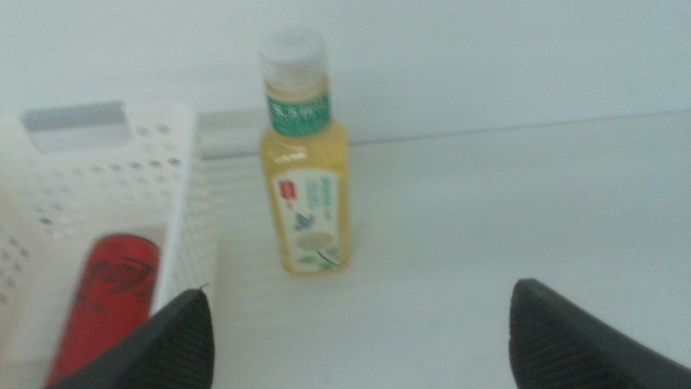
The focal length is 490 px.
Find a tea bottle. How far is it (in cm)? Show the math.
Location: (306, 185)
Edge pixels: (260, 153), (348, 151)
Span in pixels = √((348 - 260)² + (153 - 151)²) = 88 px
Physical span ≈ 5.7 cm
Distance from the camera = focal length × physical span / span in pixels = 490 × 5.7 / 88 = 31.7 cm
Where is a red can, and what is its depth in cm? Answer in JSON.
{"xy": [108, 303], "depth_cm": 33.3}
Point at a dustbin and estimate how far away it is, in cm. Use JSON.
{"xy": [162, 151], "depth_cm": 37.3}
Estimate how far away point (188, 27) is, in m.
0.424
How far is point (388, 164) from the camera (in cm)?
49.9
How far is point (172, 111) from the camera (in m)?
0.345
